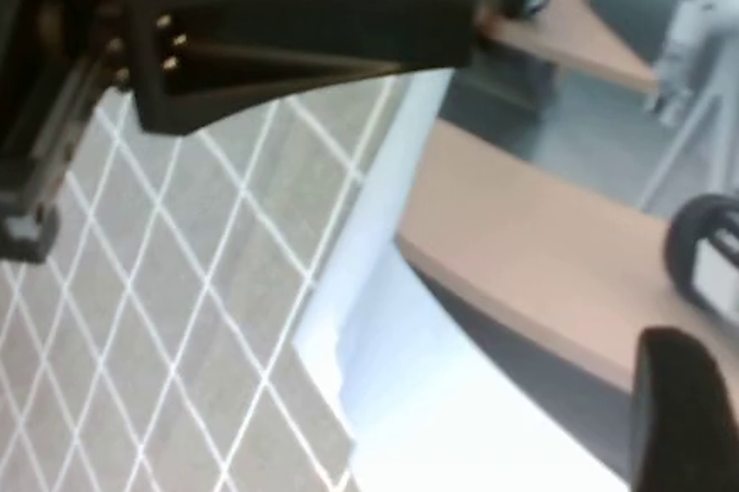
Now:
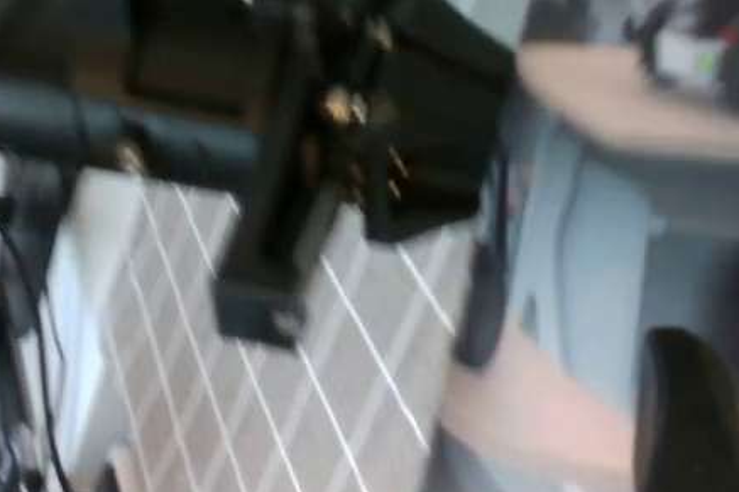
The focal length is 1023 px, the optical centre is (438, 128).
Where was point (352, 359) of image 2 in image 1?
[169, 269]
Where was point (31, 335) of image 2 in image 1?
out of view
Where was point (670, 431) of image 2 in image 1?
on the gripper
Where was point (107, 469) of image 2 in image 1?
out of view
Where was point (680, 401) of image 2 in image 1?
on the gripper
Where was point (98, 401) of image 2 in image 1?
out of view
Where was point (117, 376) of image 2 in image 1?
out of view
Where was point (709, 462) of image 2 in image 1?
on the gripper
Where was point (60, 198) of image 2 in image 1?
out of view
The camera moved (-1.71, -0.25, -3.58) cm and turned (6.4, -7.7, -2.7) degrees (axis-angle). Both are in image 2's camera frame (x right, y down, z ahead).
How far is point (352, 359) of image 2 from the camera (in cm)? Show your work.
In image 1: (169, 269)
Lens distortion: small
With the camera's turn undone = (169, 269) rotated by (-6.4, 7.7, 2.7) degrees = (299, 373)
Shift in x = 299 - 352 = -53 px
Pixels from centre = 299 - 438 = -139 px
Depth = (focal length · move right - pixels from centre · move ahead) / shift = (1023 · (-1.71) - (-139) · (-3.58)) / (-53) = (-1749.33 - 497.62) / (-53) = -2246.95 / (-53) = 42.4 cm
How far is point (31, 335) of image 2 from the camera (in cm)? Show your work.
In image 1: out of view, so can't triangulate
Depth by eye ≈ 90.9 cm
